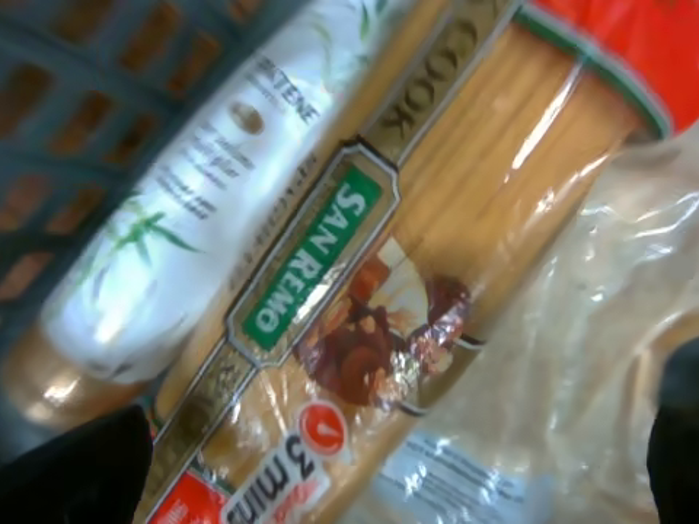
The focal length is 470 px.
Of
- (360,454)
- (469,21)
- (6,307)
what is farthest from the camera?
(6,307)

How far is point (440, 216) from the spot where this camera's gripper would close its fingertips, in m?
0.06

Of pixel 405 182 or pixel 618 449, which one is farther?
pixel 618 449

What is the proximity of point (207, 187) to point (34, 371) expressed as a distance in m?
0.09

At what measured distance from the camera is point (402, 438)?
5.90 inches

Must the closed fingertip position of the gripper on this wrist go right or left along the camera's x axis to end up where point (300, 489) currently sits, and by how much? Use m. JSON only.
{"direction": "left", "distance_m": 0.023}

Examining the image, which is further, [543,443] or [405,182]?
[543,443]

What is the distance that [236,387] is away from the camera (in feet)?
0.52

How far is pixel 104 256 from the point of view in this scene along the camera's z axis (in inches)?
6.77

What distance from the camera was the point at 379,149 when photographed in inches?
5.38

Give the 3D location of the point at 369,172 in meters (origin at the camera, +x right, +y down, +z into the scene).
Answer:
(0.006, -0.026, 0.138)

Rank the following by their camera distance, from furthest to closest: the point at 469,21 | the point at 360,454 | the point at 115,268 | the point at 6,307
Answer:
the point at 6,307 > the point at 115,268 > the point at 360,454 > the point at 469,21

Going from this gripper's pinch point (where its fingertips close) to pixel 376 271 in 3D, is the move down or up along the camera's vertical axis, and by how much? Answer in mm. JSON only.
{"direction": "up", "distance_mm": 31}

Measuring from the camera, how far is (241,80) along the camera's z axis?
166 millimetres

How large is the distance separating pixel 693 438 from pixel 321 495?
0.375ft

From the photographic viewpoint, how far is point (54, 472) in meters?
0.07

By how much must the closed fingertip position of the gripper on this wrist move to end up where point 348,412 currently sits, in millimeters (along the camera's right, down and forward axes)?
(-8, 13, 52)

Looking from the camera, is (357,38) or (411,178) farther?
(357,38)

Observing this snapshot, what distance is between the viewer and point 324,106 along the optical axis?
0.16m

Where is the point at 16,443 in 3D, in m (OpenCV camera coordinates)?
(-0.155, 0.085, 0.234)

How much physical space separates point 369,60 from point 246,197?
0.204 ft

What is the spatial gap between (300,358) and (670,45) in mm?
135

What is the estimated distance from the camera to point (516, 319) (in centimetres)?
16.3

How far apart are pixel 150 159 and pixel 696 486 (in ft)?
0.66

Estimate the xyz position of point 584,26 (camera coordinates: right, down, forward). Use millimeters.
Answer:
(60, -60, 115)

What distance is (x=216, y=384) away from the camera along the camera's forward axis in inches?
6.36

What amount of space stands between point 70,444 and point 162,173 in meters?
0.11
